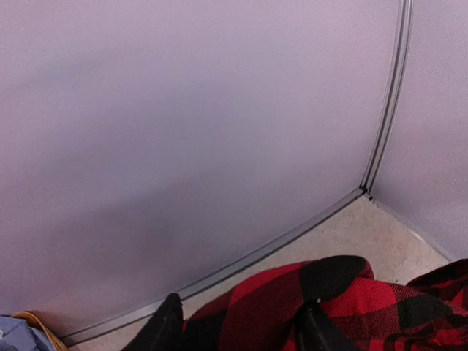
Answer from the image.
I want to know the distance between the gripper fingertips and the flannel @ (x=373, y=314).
around 56 mm

